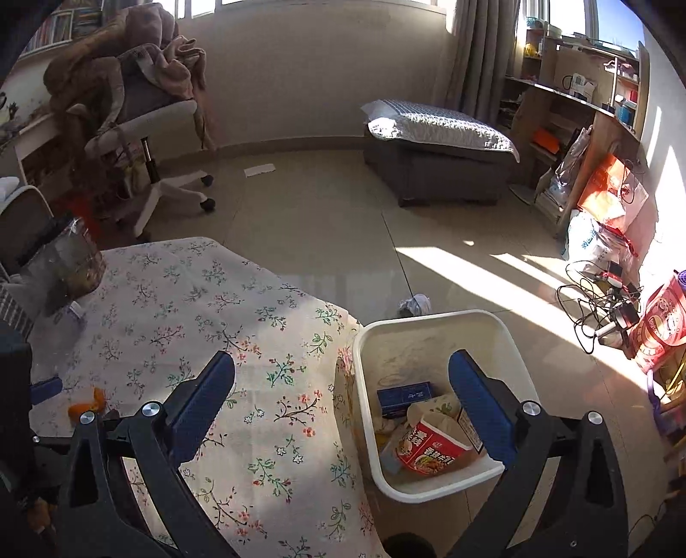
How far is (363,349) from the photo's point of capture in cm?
33.5

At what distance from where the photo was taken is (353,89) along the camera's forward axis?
1312 mm

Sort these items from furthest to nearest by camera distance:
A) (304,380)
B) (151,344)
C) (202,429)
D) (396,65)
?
(396,65) > (151,344) > (304,380) > (202,429)

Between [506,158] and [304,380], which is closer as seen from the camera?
[304,380]

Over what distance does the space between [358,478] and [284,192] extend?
1.12m

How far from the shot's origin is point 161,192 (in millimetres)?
956

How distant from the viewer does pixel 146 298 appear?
34.3 centimetres

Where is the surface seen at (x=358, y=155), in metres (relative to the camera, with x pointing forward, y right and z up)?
(1.491, 0.094, 0.767)

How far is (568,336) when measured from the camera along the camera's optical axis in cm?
59.8

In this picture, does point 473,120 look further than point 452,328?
Yes

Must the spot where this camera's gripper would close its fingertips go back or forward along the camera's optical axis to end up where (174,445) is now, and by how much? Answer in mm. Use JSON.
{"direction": "back", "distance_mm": 74}

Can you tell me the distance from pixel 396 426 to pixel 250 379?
32.0 centimetres

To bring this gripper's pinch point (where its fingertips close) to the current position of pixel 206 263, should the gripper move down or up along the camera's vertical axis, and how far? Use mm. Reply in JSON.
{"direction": "up", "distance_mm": 67}

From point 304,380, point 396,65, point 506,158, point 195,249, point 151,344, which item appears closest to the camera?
point 304,380

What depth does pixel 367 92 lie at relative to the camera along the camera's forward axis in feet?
4.35

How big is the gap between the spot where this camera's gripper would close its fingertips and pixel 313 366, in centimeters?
16.0

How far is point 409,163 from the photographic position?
90.8 cm

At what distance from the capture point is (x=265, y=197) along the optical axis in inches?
43.15

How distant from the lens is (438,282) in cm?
75.4

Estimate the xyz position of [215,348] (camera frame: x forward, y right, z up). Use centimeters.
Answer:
(29.1, -15.7, -8.3)

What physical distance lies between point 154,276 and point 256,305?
0.22m

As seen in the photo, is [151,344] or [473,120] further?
[473,120]

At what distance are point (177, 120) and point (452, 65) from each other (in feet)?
4.63

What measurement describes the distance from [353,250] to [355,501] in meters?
0.72

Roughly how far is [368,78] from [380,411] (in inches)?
65.99

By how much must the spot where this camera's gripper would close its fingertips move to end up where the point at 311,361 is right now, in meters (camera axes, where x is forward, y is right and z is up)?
(0.150, -0.036, -0.052)

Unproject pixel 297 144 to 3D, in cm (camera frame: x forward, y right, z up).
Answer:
(153.4, -29.7, 88.1)
